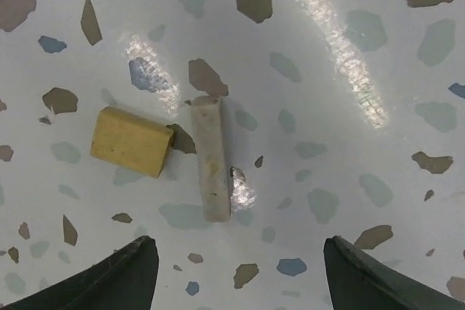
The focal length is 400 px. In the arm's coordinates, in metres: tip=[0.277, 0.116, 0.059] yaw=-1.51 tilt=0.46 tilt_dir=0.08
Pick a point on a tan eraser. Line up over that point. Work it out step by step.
Tan eraser: at (207, 106)
Where the gripper would land: (241, 190)
Gap right in the picture ~ -0.013 m
Gap up in the picture ~ 0.046 m
Picture right, in the arm's axes = (cos(yaw), sin(yaw)) = (cos(-1.51), sin(-1.51)) = (0.061, -0.998)
Picture up, in the arm's axes = (-sin(yaw), cos(yaw)) = (0.998, 0.061)
Move = gap right * picture right + gap up * picture up = -0.013 * (0.061, -0.998) + 0.046 * (0.998, 0.061) = (0.045, 0.016) m
Target = tip + move = (0.277, 0.116) + (0.045, 0.016) = (0.322, 0.132) m
Distance to move = sqrt(0.045**2 + 0.016**2) = 0.048 m
Already lined up (within 0.02 m)? 0.048 >= 0.02, so no
